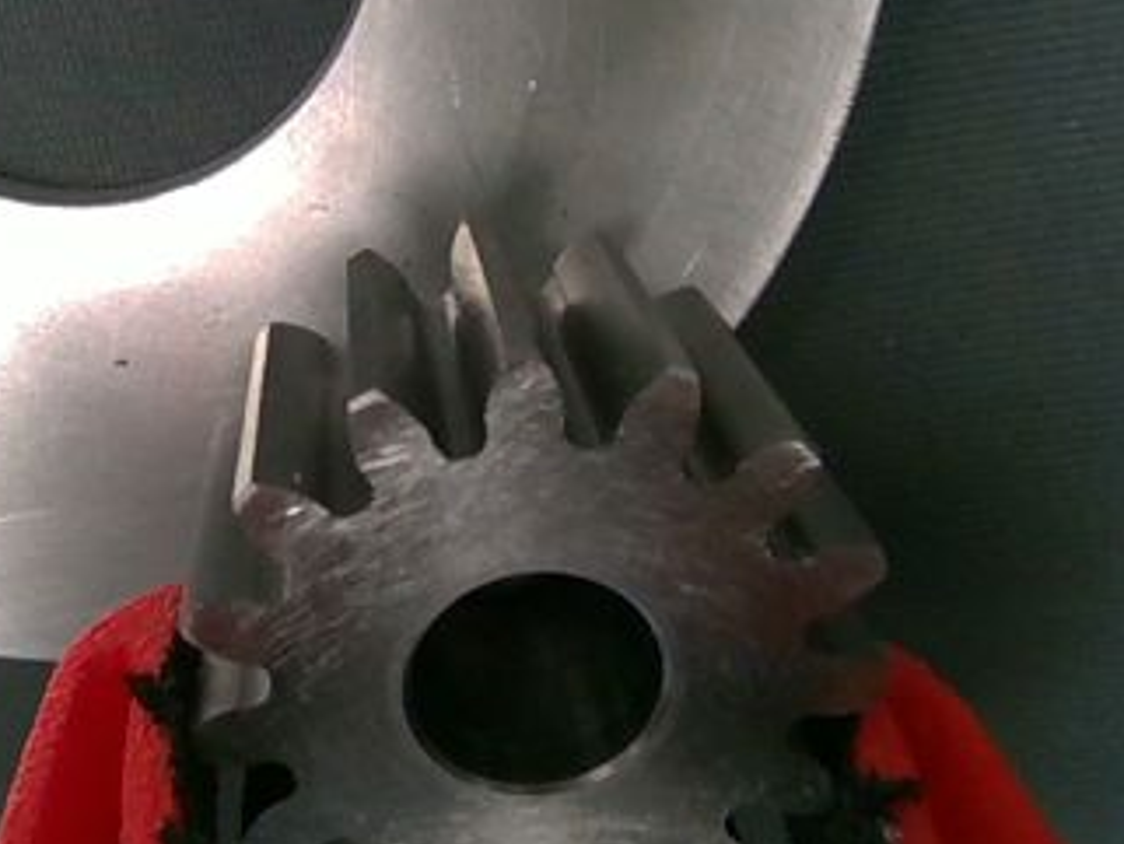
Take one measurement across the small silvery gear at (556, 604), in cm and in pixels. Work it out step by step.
True size ≈ 3.9 cm
Edge pixels: (223, 512), (877, 693)
Size in the image = √((877 − 223)² + (693 − 512)²) = 679 px
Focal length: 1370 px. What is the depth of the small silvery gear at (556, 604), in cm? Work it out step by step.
Distance from the camera = focal length × true size ÷ size in the image = 1370 × 3.9 ÷ 679 = 7.9 cm
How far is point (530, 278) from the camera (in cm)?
11.5
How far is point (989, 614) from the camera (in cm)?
14.1
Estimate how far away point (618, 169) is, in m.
0.114
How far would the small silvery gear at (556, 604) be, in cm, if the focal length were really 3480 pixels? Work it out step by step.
Distance from the camera = focal length × true size ÷ size in the image = 3480 × 3.9 ÷ 679 = 20.0 cm
